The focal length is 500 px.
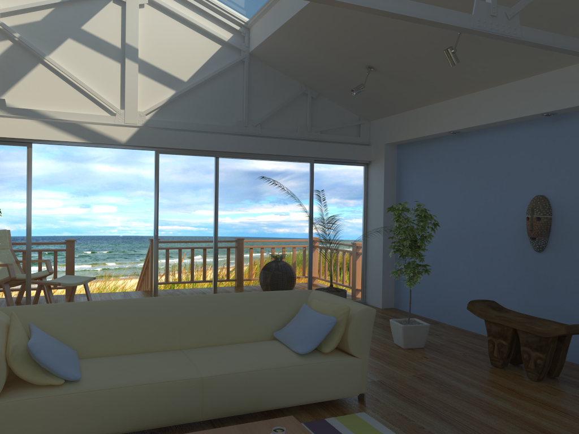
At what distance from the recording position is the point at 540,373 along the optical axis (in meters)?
3.84

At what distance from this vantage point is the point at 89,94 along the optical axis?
5549 millimetres

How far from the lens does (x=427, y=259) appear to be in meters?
6.17

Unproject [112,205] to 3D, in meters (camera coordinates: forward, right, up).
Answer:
(11.89, -4.20, 0.26)

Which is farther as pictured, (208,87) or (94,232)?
(94,232)

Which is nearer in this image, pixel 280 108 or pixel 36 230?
pixel 280 108

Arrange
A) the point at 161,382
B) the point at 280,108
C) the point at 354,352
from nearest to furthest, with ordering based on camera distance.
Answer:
the point at 161,382 → the point at 354,352 → the point at 280,108

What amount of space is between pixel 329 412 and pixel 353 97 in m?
4.28

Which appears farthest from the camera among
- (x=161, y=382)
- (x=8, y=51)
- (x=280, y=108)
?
(x=280, y=108)

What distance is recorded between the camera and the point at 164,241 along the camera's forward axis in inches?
232

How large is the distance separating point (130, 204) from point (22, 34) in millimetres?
7022

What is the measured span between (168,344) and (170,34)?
3943mm

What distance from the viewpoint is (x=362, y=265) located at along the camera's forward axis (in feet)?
23.2

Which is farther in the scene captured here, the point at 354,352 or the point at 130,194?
the point at 130,194

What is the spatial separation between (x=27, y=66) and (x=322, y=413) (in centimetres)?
462

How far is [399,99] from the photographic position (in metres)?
6.00

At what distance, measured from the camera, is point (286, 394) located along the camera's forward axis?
122 inches

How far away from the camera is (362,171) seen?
7.03m

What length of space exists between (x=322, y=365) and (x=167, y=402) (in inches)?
38.8

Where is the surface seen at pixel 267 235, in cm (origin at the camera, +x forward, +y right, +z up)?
(641, -28, -24)

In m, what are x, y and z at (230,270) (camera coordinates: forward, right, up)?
(6.22, -0.73, -0.66)

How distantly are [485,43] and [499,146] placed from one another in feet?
3.99

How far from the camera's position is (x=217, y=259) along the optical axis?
6149mm
